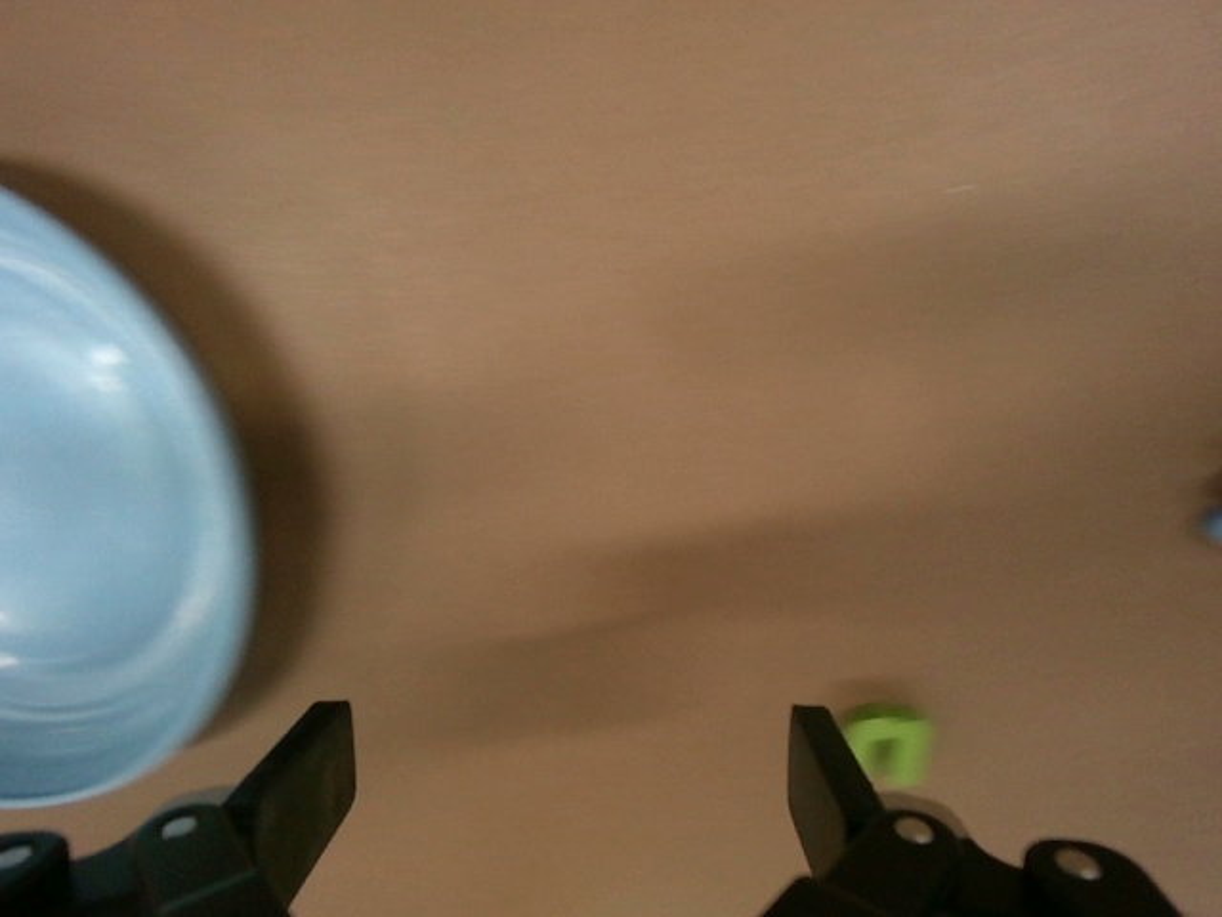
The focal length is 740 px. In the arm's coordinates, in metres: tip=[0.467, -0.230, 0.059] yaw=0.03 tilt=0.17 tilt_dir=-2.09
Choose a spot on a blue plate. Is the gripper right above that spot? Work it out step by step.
Blue plate: at (96, 572)
Going straight down, the gripper lands at: (601, 621)
Error right in the image ≈ -0.160 m
Error up in the image ≈ 0.016 m
Image right, in the arm's axes = (cos(yaw), sin(yaw)) = (cos(0.03), sin(0.03)) = (1.000, 0.030)
Image up, in the arm's axes = (-sin(yaw), cos(yaw)) = (-0.030, 1.000)
Move = error right × image right + error up × image up = -0.160 × (1.000, 0.030) + 0.016 × (-0.030, 1.000) = (-0.160, 0.011) m
Goal = tip + move = (0.467, -0.230) + (-0.160, 0.011) = (0.307, -0.219) m
Length of the move = √((-0.160)² + 0.011²) = 0.160 m
Lined up (within 0.02 m)? 0.160 ≥ 0.02, so no
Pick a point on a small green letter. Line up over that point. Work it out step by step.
Small green letter: at (886, 744)
Going straight down, the gripper lands at: (601, 621)
Error right in the image ≈ 0.087 m
Error up in the image ≈ -0.038 m
Image right, in the arm's axes = (cos(yaw), sin(yaw)) = (cos(0.03), sin(0.03)) = (1.000, 0.030)
Image up, in the arm's axes = (-sin(yaw), cos(yaw)) = (-0.030, 1.000)
Move = error right × image right + error up × image up = 0.087 × (1.000, 0.030) + (-0.038) × (-0.030, 1.000) = (0.088, -0.035) m
Goal = tip + move = (0.467, -0.230) + (0.088, -0.035) = (0.555, -0.265) m
Length of the move = √(0.088² + (-0.035)²) = 0.095 m
Lined up before the move (within 0.02 m)? 0.095 ≥ 0.02, so no
